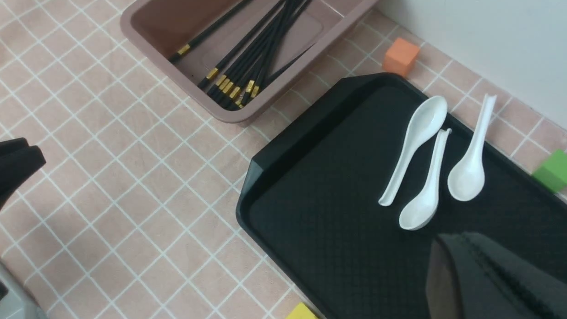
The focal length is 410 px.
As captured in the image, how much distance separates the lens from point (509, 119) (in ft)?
1.821

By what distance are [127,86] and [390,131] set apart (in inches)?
14.70

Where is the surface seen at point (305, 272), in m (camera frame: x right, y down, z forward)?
(0.026, 0.135, 0.494)

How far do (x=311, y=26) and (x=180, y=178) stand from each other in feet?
0.960

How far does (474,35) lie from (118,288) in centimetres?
54.3

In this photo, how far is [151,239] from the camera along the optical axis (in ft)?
1.681

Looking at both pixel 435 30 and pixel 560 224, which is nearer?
pixel 560 224

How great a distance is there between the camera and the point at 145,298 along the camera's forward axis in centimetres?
48.8

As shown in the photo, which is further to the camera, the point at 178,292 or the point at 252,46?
the point at 252,46

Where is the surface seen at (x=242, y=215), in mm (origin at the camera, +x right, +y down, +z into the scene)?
(-50, 69, 511)

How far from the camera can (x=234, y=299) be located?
1.591 feet

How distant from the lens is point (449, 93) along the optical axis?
0.572 metres

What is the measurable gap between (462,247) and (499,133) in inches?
19.94

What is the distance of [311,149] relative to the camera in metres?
0.550

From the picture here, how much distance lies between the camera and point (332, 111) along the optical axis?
54.2cm

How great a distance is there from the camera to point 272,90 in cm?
48.2

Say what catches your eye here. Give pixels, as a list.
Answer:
- yellow cube [303, 316]

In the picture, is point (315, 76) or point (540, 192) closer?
point (540, 192)
